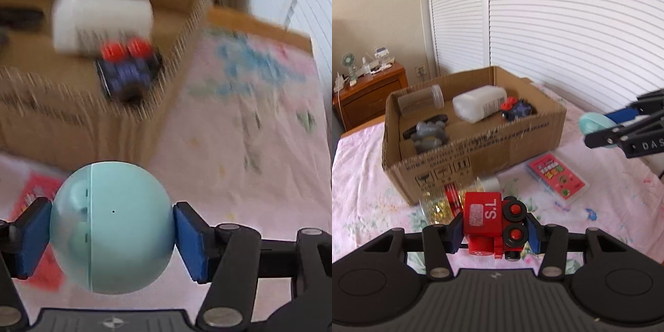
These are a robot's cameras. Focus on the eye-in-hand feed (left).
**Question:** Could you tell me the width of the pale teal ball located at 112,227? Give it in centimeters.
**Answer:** 4.3 centimeters

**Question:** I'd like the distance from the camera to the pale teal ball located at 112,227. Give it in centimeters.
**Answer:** 12.0 centimeters

